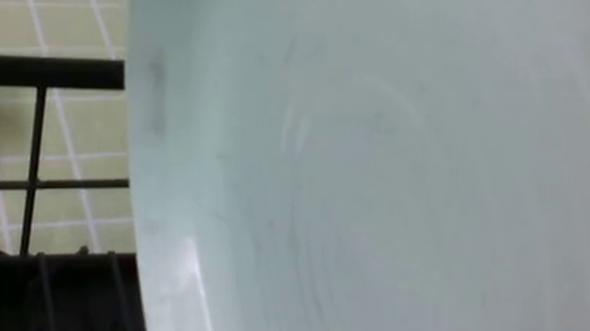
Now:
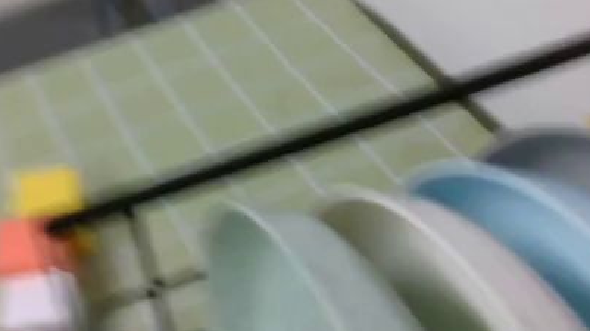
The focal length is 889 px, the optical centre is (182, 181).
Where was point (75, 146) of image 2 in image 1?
out of view
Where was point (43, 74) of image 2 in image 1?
out of view
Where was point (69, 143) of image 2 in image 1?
out of view
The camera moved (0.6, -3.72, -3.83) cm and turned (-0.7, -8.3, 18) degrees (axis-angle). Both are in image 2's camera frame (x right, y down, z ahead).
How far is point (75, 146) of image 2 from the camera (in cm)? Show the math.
In image 1: out of view, so can't triangulate
Depth: about 55.6 cm
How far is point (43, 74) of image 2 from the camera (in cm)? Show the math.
In image 1: out of view, so can't triangulate
Depth: about 61.9 cm
